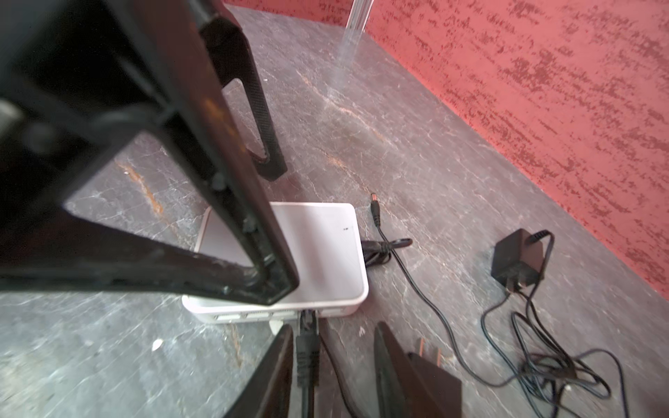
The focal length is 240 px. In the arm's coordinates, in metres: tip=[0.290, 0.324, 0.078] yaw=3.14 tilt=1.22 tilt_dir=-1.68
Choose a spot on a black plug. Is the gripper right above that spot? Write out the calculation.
Black plug: pixel (306, 328)
Going straight down, the gripper lands at: (306, 358)
Gap right in the picture: about -0.001 m
Gap up in the picture: about 0.013 m
Picture right, in the arm's axes = (cos(yaw), sin(yaw)) = (cos(3.14), sin(3.14)) = (-1.000, 0.002)
Picture up, in the arm's axes = (-sin(yaw), cos(yaw)) = (-0.002, -1.000)
Move = gap right * picture right + gap up * picture up = -0.001 * (-1.000, 0.002) + 0.013 * (-0.002, -1.000) = (0.001, -0.013) m
Target = tip + move = (0.290, 0.324) + (0.001, -0.013) = (0.291, 0.311) m
Distance to move = sqrt(0.001^2 + (-0.013)^2) = 0.013 m
Lined up (within 0.02 m)? 0.013 < 0.02, so yes
